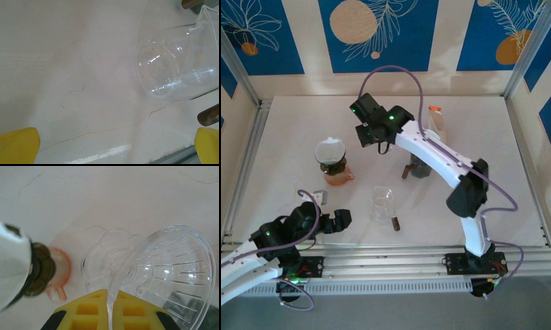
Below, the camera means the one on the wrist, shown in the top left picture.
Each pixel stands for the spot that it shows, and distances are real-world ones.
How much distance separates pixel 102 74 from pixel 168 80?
12.2cm

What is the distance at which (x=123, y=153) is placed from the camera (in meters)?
0.197

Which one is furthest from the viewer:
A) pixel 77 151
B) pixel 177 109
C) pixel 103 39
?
pixel 177 109

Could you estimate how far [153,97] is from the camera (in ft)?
0.768

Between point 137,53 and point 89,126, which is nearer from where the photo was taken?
point 89,126

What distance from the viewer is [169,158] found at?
233mm

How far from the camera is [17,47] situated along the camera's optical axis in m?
0.156

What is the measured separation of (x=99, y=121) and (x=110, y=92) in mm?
38

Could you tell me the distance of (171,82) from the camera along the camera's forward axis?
25.9cm

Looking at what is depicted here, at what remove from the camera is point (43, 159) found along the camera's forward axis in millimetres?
154

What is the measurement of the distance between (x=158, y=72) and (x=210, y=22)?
0.382 ft

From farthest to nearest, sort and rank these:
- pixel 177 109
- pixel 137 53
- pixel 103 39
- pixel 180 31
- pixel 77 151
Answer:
pixel 180 31 → pixel 177 109 → pixel 137 53 → pixel 103 39 → pixel 77 151

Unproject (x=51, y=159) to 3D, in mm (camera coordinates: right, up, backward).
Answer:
(-58, -76, -157)

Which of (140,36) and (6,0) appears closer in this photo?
(6,0)

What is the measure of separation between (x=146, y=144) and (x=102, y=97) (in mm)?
93

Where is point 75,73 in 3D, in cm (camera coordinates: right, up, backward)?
(-3.9, 1.0, -18.1)

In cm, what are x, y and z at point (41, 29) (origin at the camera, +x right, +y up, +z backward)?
(-7.4, 5.6, -16.9)

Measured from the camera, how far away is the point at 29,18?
165 mm

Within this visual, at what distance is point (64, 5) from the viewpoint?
0.610 ft

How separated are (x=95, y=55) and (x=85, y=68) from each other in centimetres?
2.2

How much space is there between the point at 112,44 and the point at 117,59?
0.071 feet

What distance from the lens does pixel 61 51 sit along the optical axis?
177 millimetres

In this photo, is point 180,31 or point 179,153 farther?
point 180,31
